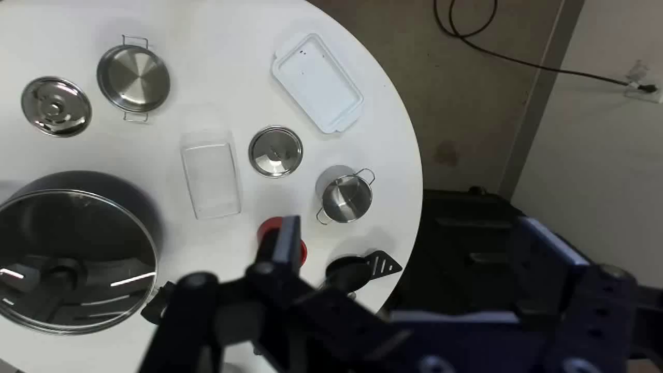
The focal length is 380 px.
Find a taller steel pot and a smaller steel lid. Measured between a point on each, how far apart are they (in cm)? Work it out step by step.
Taller steel pot: at (347, 199), depth ≈ 66.7 cm
Smaller steel lid: at (275, 152), depth ≈ 67.4 cm
Offset across the image ≈ 15.1 cm
Depth offset = 67.4 - 66.7 = 0.7 cm
Distance = √(offset across the image² + depth offset²) = √(15.1² + 0.7²) = 15.1 cm
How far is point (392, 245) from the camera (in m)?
0.82
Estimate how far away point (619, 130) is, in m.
1.35
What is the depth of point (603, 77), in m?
1.43
